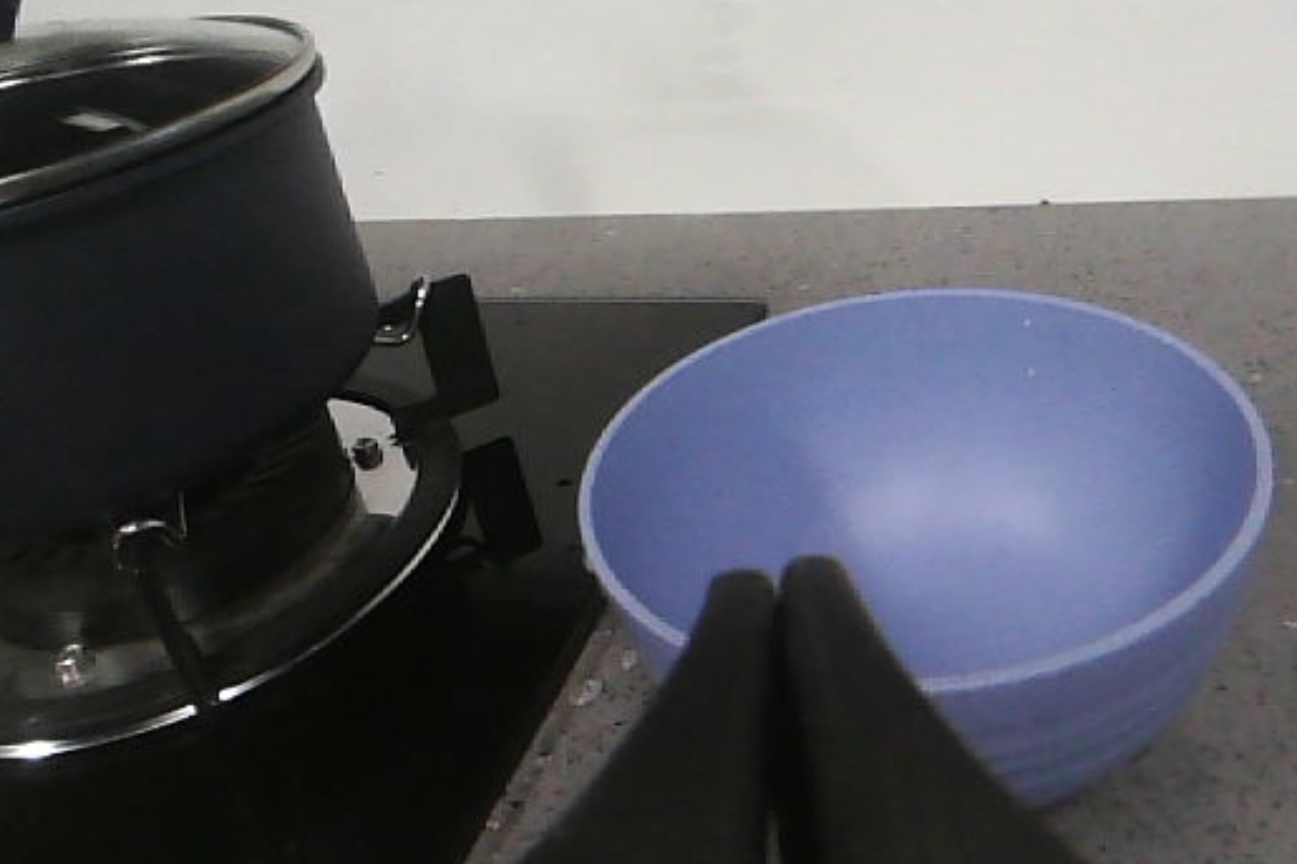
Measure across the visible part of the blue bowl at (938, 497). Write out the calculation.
True span ≈ 14.8 cm
Edge pixels: (628, 402), (1232, 614)
Span in the image = √((1232 - 628)² + (614 - 402)²) = 640 px
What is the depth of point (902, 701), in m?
0.087
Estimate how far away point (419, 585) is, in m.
0.367
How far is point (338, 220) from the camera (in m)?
0.360
